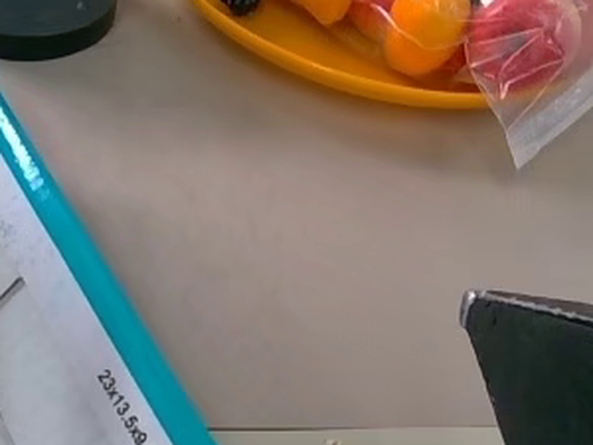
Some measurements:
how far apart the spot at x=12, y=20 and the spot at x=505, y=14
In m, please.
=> 0.180
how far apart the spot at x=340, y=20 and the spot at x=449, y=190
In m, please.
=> 0.089
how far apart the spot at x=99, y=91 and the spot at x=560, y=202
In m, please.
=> 0.175
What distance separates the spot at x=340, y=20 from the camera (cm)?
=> 33.2
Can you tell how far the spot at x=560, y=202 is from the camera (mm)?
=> 302
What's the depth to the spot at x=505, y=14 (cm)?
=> 30.3
